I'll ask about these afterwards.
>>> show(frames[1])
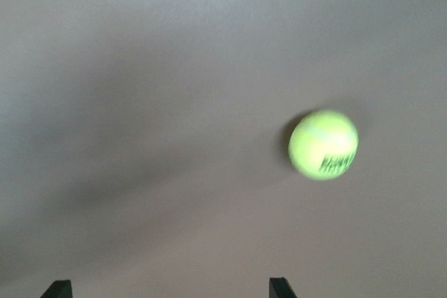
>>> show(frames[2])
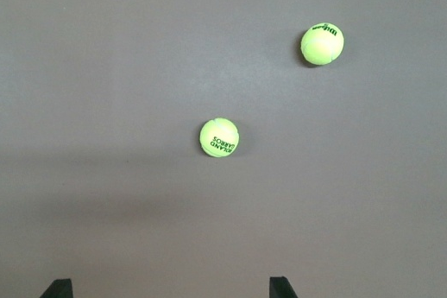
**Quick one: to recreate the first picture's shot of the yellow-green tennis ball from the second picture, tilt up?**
yes

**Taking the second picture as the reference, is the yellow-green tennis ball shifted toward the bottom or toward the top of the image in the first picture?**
toward the bottom

